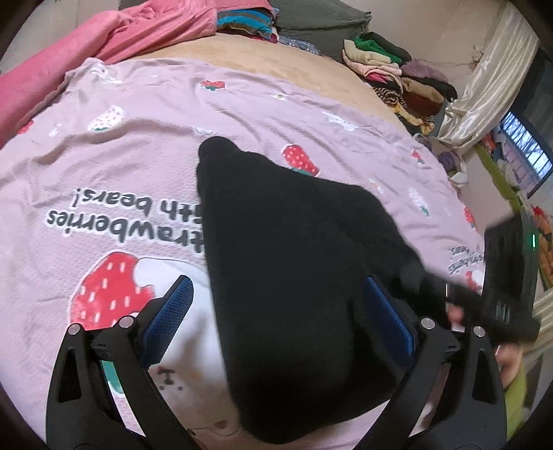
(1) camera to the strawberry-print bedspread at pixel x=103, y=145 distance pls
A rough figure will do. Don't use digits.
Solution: nineteen centimetres
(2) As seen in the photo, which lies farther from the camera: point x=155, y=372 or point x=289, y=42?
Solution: point x=289, y=42
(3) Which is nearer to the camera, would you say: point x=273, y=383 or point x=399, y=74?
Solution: point x=273, y=383
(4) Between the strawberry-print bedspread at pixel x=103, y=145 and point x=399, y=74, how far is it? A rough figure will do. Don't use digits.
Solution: one hundred seventy-six centimetres
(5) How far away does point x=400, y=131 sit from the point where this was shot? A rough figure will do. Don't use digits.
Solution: fifty-seven centimetres
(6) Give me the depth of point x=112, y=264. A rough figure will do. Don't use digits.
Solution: fourteen centimetres
